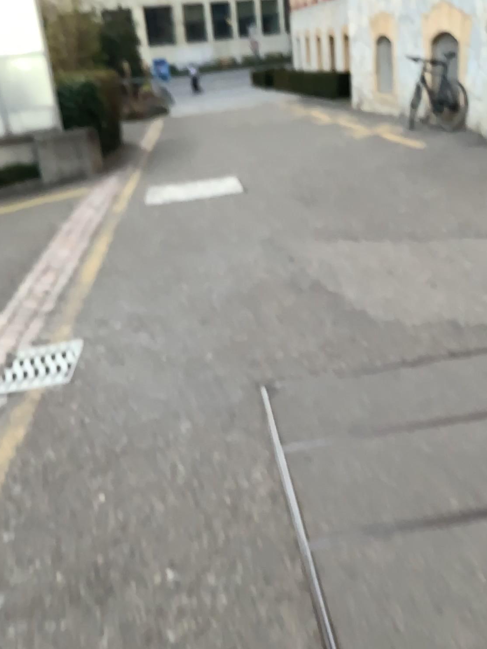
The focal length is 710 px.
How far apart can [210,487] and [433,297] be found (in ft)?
6.35

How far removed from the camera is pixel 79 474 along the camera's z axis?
2625 mm

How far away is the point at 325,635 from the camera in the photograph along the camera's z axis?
1.75 meters

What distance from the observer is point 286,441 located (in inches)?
104

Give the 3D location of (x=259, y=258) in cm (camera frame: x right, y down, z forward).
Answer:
(11, -46, 489)

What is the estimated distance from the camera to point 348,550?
2030mm

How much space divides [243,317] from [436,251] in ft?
4.86

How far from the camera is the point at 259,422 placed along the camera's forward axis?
9.19ft

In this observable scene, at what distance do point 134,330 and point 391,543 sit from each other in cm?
225

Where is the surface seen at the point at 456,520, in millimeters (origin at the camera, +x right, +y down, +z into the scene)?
(629, 578, 2088)

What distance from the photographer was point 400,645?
1695 millimetres

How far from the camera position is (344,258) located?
15.3 ft

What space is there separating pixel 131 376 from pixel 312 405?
0.96 meters

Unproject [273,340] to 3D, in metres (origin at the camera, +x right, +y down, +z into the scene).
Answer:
(0.15, 0.08, 3.56)

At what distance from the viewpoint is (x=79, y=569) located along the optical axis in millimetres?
2123

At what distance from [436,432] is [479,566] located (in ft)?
2.33

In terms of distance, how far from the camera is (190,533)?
2206 millimetres
